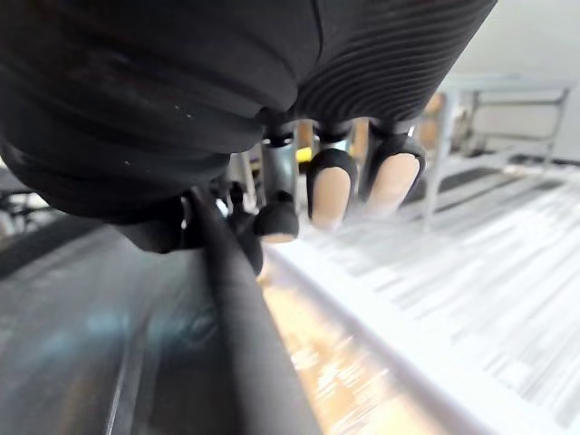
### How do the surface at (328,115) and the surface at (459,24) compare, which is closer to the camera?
The surface at (459,24)

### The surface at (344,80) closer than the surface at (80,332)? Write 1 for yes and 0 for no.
1

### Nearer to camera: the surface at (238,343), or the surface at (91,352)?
The surface at (238,343)

